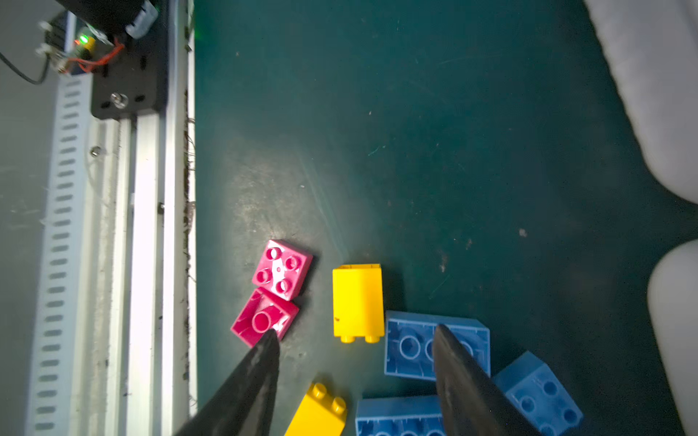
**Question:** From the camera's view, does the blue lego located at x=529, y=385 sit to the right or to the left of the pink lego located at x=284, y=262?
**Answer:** right

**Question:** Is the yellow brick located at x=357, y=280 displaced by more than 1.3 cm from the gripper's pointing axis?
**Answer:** yes

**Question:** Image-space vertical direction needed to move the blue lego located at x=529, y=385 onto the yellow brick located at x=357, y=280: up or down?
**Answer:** up

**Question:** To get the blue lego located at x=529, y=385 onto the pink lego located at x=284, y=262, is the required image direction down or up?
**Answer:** up

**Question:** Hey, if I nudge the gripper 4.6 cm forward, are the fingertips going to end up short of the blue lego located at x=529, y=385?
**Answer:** no

